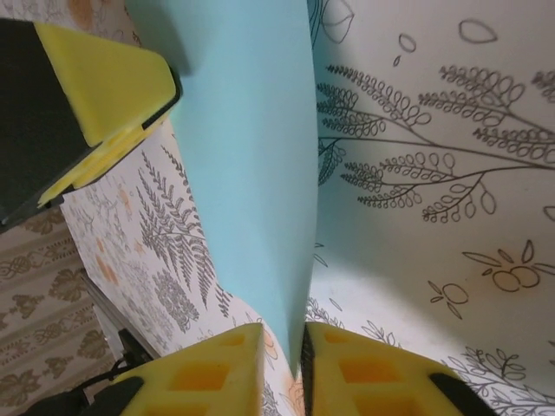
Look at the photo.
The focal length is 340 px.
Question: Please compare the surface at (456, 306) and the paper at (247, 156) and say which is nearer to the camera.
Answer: The surface at (456, 306) is the nearer one.

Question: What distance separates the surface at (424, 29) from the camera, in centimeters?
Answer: It's about 6.7 centimeters away.

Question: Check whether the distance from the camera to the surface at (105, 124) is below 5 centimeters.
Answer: Nope

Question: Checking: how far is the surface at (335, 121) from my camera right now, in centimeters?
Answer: 9.0 centimeters.

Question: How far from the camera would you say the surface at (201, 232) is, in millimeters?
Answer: 176 millimeters.

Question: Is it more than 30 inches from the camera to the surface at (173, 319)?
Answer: Nope

